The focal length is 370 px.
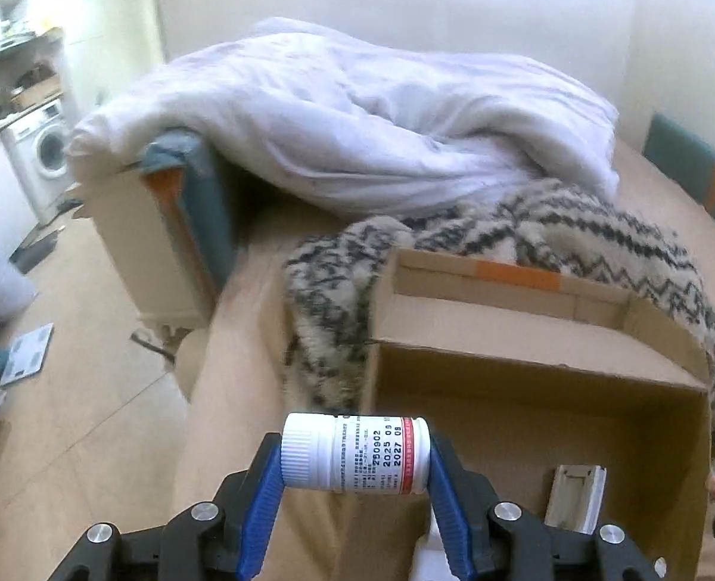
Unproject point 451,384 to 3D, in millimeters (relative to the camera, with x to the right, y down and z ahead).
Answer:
(73, 71, 270)

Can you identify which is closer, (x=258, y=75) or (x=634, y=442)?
(x=634, y=442)

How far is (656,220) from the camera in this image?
72.2cm

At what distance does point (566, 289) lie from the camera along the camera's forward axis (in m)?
0.37

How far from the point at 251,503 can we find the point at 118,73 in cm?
372.5

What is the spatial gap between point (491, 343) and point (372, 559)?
19.6 cm

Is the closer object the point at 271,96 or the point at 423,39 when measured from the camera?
the point at 271,96

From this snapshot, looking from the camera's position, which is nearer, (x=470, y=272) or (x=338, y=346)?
(x=338, y=346)

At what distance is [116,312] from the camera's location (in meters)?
1.15

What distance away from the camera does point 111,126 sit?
499 millimetres

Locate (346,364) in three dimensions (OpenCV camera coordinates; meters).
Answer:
(-0.010, 0.066, 0.321)

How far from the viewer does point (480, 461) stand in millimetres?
274

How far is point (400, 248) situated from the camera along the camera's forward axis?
39.5cm

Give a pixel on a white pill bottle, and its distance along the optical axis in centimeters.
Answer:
[354, 455], 10.0 centimeters

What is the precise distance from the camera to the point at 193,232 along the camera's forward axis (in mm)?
448

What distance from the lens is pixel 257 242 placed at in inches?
22.43

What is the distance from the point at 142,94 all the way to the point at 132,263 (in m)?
0.41

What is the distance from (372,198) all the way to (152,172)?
0.993 ft

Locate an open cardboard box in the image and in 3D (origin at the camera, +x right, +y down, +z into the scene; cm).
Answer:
(538, 381), at (12.9, 6.0, 23.2)
